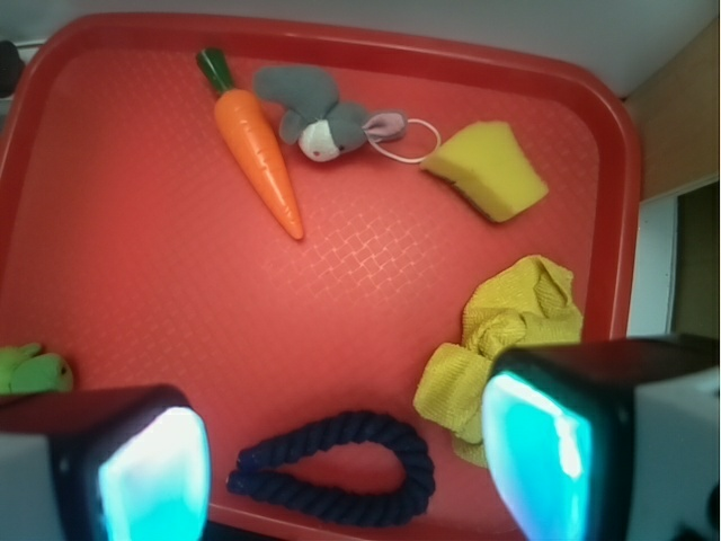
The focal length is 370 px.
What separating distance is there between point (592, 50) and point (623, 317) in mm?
154

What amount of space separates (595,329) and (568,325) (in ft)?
0.148

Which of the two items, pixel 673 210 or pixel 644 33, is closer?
pixel 644 33

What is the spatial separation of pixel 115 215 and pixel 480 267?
231mm

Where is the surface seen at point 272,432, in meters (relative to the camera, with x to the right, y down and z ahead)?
(-0.041, 0.092, 0.216)

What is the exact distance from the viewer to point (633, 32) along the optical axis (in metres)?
0.173

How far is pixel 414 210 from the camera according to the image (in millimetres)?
224

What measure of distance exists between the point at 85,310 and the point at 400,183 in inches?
8.43

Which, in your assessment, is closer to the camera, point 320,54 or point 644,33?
point 644,33

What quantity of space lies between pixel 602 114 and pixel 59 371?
363mm

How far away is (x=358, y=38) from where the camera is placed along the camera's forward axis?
0.219 meters

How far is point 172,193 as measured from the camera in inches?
9.12

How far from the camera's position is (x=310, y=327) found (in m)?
0.220

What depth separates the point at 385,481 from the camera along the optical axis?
21.0cm

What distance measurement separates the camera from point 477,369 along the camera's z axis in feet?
0.557

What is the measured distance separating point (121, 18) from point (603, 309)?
35.5cm

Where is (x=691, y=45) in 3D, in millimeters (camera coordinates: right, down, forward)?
(179, -118, 161)

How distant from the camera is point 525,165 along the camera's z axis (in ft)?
0.641

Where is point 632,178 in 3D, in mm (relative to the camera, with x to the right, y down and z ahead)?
(172, -58, 207)

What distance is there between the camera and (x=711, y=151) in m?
0.154
